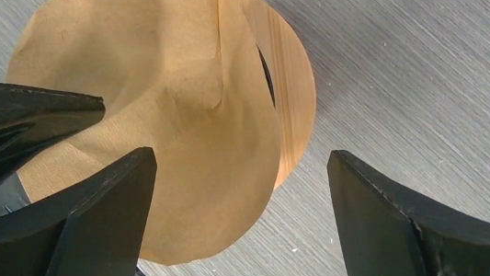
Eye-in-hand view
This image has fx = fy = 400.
How far ahead of your fingertips is the brown paper coffee filter at pixel 133,40, counting only the way the gripper faces, in centimeters? Just the number.
3.7
Determine whether the brown paper coffee filter at pixel 133,40 is positioned to the right of the gripper in the frame.
no
